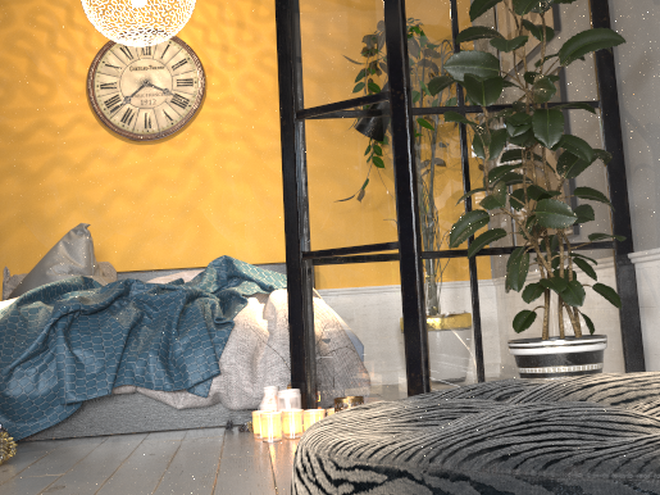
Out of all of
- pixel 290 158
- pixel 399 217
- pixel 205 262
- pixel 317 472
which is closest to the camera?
pixel 317 472

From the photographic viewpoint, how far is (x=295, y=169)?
14.7ft

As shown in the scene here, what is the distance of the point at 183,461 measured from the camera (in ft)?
12.4

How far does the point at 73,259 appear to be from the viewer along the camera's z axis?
6.16 metres

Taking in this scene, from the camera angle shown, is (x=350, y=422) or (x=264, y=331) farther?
(x=264, y=331)

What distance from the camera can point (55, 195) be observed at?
7.08 meters

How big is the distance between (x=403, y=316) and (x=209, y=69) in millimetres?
3519

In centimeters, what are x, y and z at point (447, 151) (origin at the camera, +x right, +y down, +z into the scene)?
(48, -38, 456)

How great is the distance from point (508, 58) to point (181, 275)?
2.53 meters

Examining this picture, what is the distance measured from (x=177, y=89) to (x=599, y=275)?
3.45 meters

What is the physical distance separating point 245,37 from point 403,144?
132 inches

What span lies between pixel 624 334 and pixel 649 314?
0.15 meters

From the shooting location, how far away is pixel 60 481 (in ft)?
11.4

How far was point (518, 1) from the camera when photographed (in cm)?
395

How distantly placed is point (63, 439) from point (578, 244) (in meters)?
2.27

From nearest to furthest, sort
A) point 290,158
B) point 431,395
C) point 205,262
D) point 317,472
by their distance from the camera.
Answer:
point 317,472 → point 431,395 → point 290,158 → point 205,262

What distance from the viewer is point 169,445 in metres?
4.32

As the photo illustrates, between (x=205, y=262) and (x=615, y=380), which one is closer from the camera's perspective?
(x=615, y=380)

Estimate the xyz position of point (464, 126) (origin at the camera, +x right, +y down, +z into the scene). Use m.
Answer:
(0.55, -0.49, 4.57)

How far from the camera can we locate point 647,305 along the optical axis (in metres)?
4.47

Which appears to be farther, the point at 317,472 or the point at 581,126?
the point at 581,126

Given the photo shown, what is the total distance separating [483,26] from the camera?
4.17m

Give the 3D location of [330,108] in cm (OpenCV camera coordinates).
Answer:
(0, -54, 437)
